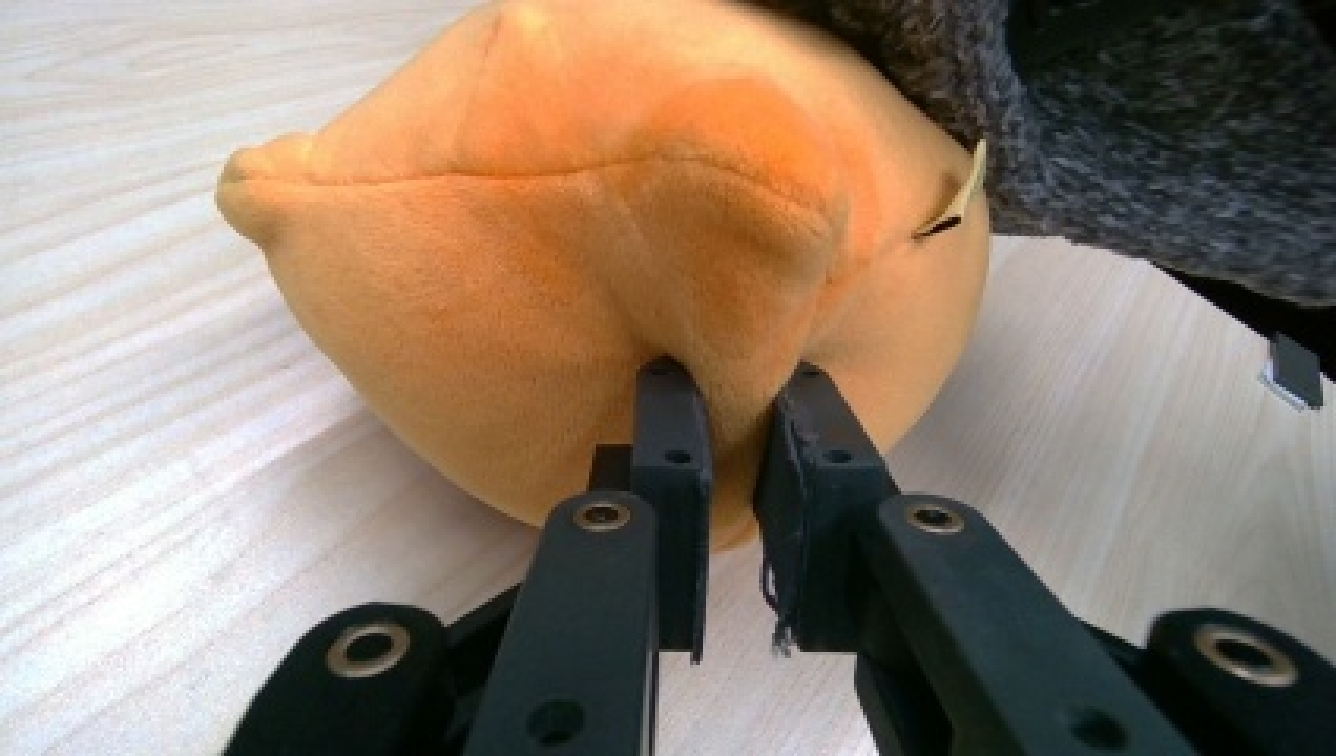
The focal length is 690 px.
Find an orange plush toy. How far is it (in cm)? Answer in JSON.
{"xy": [600, 250], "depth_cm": 9.4}
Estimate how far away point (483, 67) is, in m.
0.096
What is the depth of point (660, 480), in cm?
7.7
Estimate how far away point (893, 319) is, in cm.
11.1
